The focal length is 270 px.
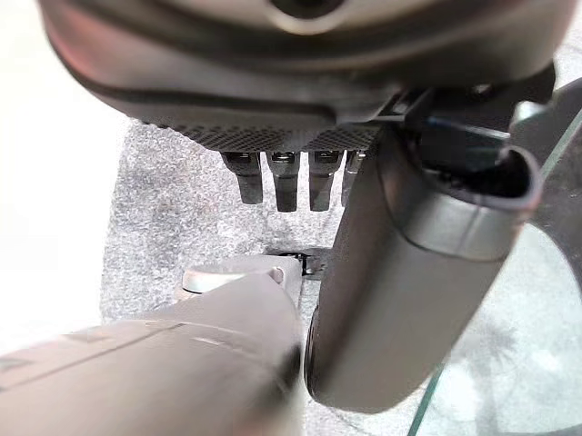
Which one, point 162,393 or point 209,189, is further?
point 209,189

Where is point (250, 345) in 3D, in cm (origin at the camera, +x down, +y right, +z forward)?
(3.9, -1.8, 9.4)

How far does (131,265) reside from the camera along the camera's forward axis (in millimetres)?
561

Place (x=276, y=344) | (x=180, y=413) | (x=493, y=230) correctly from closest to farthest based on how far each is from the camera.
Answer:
(x=493, y=230) → (x=180, y=413) → (x=276, y=344)

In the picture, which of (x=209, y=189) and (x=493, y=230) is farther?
(x=209, y=189)

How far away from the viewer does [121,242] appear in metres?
0.563

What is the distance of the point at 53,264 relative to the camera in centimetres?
58.0

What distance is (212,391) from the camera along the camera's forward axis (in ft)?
0.238

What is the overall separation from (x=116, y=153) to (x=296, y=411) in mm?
673

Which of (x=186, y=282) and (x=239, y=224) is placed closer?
(x=186, y=282)

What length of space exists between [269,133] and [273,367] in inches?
2.93

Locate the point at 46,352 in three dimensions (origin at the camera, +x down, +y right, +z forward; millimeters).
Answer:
(40, -83, 88)

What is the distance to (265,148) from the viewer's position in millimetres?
100

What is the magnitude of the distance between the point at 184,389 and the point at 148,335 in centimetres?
2.9

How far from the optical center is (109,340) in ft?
0.305

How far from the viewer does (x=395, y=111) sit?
2.18 inches

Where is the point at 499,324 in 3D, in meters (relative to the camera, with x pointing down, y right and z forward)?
(0.199, 0.418, 0.578)

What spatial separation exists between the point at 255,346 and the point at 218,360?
1.4cm

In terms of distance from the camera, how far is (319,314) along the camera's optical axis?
82 millimetres

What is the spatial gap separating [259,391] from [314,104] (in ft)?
0.254

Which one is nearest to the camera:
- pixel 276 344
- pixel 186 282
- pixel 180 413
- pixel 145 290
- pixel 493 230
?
pixel 493 230

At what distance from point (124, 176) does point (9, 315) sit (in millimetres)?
392

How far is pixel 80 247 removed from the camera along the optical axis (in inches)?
22.83
